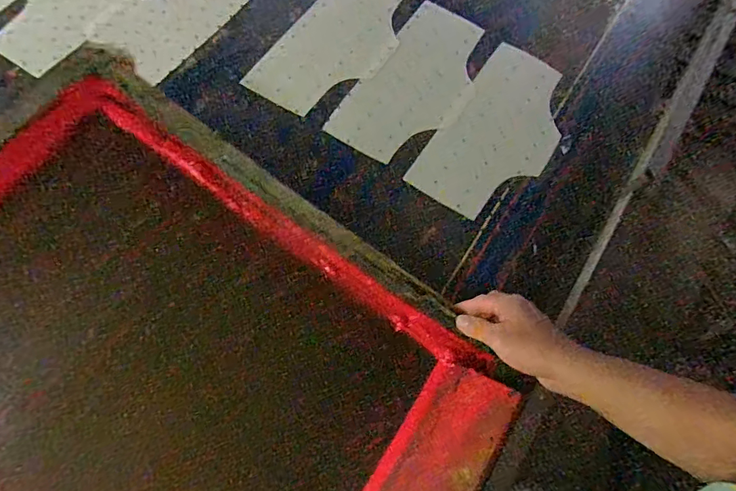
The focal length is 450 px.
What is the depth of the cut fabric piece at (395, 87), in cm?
72.3
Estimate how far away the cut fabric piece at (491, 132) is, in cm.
70.1
